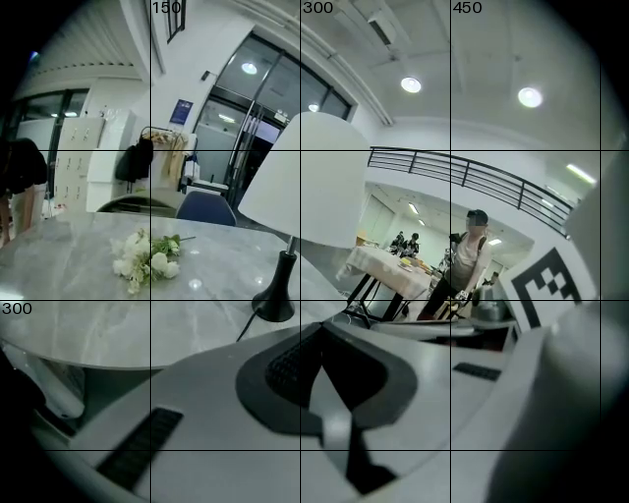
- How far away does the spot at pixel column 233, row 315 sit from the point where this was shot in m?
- 0.25 metres.
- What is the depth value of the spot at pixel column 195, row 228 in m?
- 0.52 metres.
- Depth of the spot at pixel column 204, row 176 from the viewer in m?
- 2.41 metres.
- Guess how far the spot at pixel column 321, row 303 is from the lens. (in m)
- 0.40 metres.
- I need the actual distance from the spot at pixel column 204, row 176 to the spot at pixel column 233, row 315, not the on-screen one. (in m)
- 3.44 metres.
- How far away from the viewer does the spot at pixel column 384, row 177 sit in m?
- 4.06 metres.
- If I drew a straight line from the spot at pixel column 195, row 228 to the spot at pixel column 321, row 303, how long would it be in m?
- 0.60 metres.
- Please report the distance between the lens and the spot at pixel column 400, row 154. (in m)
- 3.67 metres.
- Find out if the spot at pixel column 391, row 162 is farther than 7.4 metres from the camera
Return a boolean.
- False
